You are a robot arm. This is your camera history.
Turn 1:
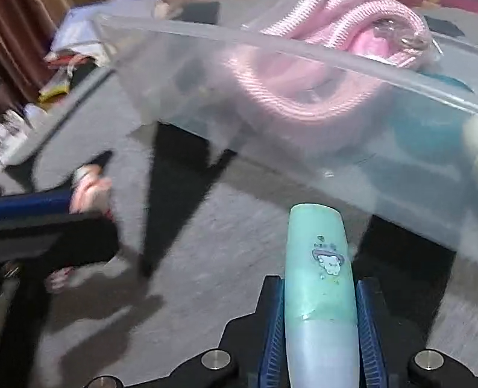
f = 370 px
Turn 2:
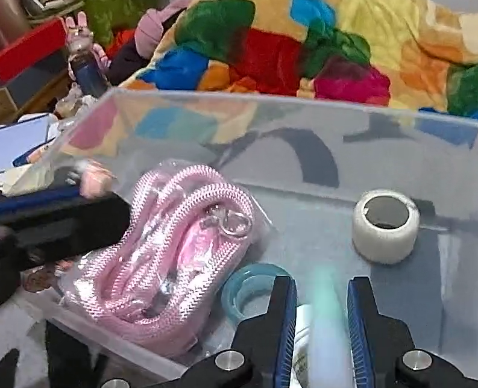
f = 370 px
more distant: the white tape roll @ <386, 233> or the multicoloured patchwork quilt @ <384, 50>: The multicoloured patchwork quilt
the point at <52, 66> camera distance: 111.6 cm
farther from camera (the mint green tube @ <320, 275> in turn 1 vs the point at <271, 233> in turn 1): The point at <271, 233> in turn 1
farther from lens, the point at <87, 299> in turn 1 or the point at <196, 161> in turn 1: The point at <196, 161> in turn 1
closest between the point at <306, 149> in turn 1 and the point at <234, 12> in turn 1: The point at <306, 149> in turn 1
